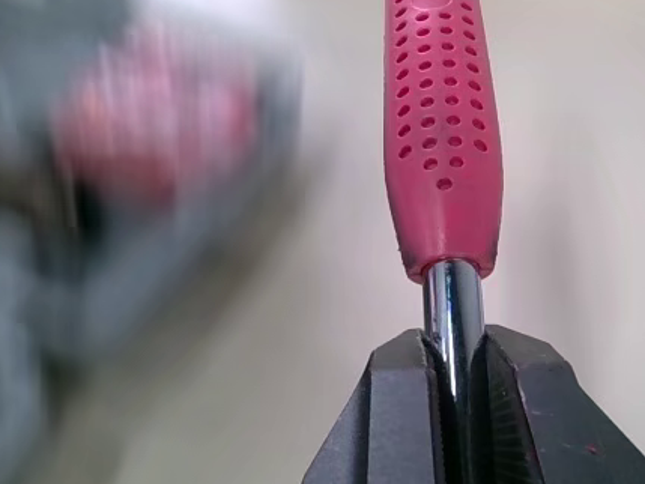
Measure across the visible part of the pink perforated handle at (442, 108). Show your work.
Real size ~ 2.1 cm
Edge pixels: (385, 110), (495, 108)
Size in the image = sqrt((495 - 385)**2 + (110 - 108)**2) = 110 px
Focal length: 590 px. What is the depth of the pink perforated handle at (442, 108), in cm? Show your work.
Distance from the camera = focal length * real size / size in the image = 590 * 2.1 / 110 = 11.3 cm
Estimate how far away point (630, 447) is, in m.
0.065
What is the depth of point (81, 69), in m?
0.186
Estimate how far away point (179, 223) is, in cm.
15.7
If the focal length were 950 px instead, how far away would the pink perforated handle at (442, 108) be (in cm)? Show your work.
Distance from the camera = focal length * real size / size in the image = 950 * 2.1 / 110 = 18.1 cm
